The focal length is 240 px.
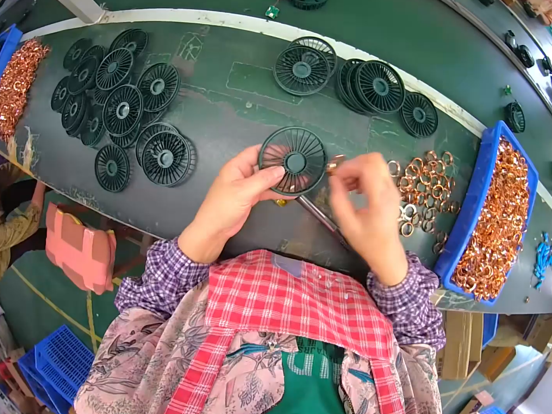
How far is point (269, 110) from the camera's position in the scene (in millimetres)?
368

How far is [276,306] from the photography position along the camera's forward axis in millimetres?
237

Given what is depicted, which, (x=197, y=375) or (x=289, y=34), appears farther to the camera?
(x=289, y=34)

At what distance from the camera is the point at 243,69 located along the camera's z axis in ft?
1.160

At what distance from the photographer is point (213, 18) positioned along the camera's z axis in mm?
345

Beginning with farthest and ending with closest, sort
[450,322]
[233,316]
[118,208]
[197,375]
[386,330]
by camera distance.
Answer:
[450,322], [118,208], [386,330], [233,316], [197,375]

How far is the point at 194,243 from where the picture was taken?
283 mm

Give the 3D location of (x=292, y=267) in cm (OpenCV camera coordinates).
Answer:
(2.3, 8.3, 32.4)

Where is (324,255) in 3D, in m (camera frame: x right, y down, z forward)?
(0.083, 0.084, 0.401)

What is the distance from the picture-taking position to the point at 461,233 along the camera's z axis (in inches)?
14.22

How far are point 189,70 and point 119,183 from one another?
23.8 cm

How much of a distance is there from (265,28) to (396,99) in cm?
26.6

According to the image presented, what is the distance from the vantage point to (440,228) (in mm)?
399

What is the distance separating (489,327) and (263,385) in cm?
119.1

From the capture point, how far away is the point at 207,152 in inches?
14.71

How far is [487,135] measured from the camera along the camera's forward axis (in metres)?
0.356

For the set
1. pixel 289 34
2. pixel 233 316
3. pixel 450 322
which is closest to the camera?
pixel 233 316

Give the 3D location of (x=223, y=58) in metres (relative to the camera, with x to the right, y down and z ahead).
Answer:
(-0.093, -0.256, 0.352)

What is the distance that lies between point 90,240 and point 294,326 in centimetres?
72.5

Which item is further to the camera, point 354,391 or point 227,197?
point 227,197

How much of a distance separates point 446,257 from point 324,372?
35.6 cm

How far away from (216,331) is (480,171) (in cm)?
54.6
